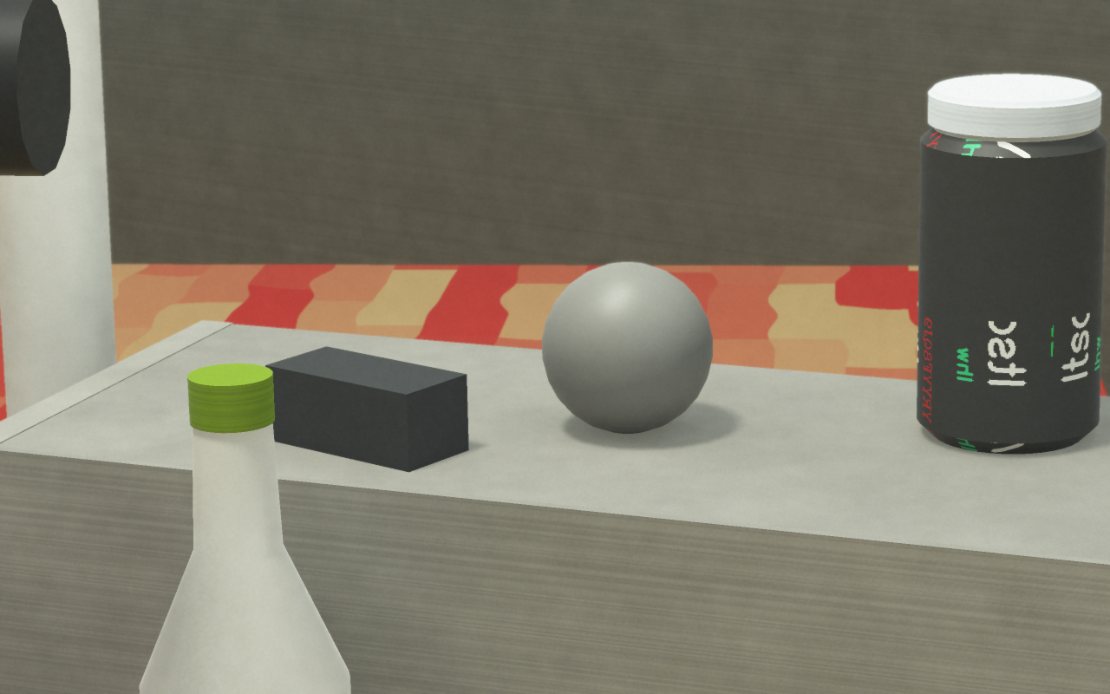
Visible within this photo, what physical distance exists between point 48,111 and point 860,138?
3.558m

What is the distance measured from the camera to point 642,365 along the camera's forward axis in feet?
3.683

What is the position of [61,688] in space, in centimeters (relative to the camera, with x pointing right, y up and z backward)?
(-19.5, -13.5, -117.0)

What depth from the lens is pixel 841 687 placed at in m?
1.045

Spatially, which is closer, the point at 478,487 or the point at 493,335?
the point at 478,487

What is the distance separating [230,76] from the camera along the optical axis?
16.959 feet

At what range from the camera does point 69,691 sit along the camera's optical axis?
1.168m

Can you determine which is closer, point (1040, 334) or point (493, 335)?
point (1040, 334)

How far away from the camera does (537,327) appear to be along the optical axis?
2.313 metres

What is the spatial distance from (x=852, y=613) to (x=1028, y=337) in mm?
139

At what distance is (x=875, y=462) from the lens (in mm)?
1115

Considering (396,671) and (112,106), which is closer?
(396,671)

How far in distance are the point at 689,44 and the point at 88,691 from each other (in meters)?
3.511

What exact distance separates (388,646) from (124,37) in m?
4.297

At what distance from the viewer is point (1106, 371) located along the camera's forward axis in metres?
4.308

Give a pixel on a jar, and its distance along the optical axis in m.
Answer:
(1011, 263), 1.097 m

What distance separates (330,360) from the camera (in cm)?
115.6

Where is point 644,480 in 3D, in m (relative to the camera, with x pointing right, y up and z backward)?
(0.033, -0.049, -1.099)
